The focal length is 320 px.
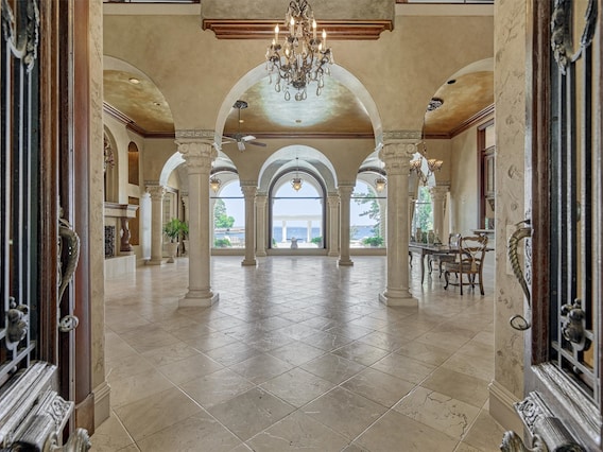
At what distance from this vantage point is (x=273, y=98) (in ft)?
22.6

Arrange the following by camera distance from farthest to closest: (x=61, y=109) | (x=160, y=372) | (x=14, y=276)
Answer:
(x=160, y=372)
(x=61, y=109)
(x=14, y=276)

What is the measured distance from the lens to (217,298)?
4842mm

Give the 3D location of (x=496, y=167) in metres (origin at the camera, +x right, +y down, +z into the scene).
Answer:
(1.23, -0.37, 2.02)

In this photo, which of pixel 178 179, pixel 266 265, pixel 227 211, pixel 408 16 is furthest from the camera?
pixel 227 211

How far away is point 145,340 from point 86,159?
222 centimetres

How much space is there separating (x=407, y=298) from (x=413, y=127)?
242cm

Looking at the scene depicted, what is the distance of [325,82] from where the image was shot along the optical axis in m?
6.10

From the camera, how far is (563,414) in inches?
28.3

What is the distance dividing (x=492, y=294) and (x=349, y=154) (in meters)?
5.58

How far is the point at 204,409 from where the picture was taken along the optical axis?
2013 millimetres

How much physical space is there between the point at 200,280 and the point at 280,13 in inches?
148

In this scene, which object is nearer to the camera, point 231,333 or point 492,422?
point 492,422

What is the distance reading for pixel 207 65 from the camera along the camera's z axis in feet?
14.0

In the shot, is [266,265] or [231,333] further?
[266,265]

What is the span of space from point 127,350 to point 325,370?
1.87 meters

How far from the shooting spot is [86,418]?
1.73m

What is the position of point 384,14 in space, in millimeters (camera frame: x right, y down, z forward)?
(1067, -2718, 4090)

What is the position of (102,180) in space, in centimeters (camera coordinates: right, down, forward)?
(-125, -28, 198)

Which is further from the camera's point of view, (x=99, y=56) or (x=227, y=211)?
(x=227, y=211)

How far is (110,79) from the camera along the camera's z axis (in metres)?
5.94

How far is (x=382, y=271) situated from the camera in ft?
27.7

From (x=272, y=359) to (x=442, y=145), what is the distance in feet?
29.3
